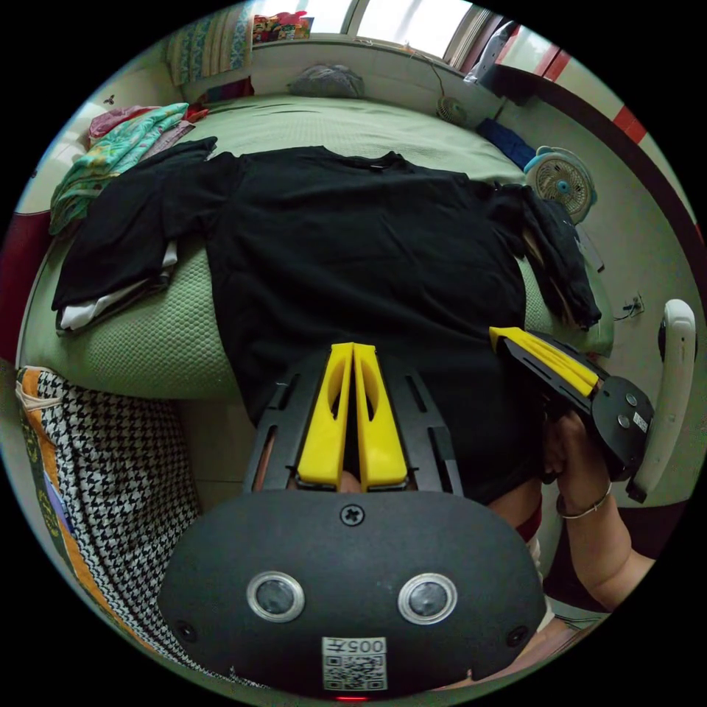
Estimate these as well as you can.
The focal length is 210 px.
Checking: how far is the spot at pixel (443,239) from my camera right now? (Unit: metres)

Approximately 0.276 m.

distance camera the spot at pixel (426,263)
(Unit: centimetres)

It's about 25.7 cm away.

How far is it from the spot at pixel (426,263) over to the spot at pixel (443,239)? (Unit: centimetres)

Best guess: 7.0 cm.

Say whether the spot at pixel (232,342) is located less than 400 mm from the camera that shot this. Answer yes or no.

yes

